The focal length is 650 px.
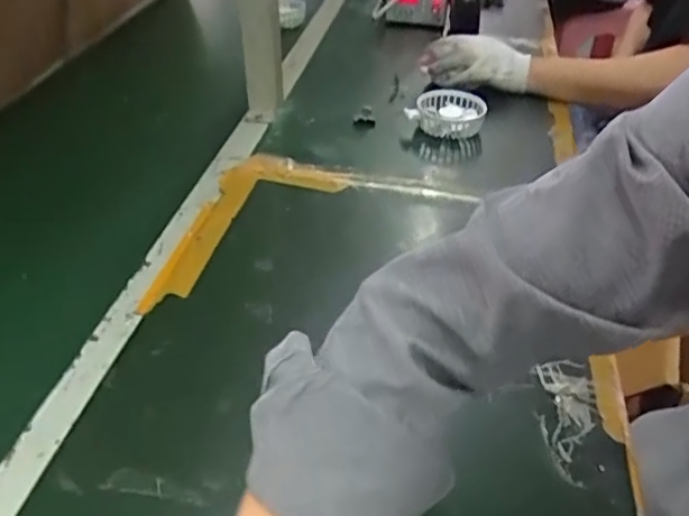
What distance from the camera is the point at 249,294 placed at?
0.582 metres

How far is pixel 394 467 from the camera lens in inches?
12.48

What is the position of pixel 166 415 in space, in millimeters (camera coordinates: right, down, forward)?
(-130, 115, 473)

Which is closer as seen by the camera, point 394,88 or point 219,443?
point 219,443

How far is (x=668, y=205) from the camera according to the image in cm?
29.5

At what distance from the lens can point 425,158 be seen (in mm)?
800

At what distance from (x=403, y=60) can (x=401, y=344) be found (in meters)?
0.899

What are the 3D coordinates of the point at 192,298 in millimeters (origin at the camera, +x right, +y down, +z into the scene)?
(-134, 36, 572)

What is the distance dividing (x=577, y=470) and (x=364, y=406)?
0.219 m

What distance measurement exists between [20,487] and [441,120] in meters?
0.633

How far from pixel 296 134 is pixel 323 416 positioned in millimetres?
564

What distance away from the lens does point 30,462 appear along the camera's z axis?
0.440 m

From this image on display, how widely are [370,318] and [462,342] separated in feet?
0.165

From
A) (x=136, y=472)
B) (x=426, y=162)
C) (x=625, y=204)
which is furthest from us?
(x=426, y=162)

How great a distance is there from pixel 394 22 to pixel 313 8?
0.591ft

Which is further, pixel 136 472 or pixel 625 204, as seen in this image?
pixel 136 472

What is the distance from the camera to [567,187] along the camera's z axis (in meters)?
0.323

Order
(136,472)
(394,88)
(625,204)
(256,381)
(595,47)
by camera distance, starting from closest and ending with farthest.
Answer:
(625,204) < (136,472) < (256,381) < (394,88) < (595,47)

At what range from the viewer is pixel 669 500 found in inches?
22.14

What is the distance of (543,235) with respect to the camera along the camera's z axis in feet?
1.061

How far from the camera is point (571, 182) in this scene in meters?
0.322

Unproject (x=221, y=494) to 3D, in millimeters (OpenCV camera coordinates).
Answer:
(-81, 155, 426)

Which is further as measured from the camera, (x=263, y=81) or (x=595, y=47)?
(x=595, y=47)
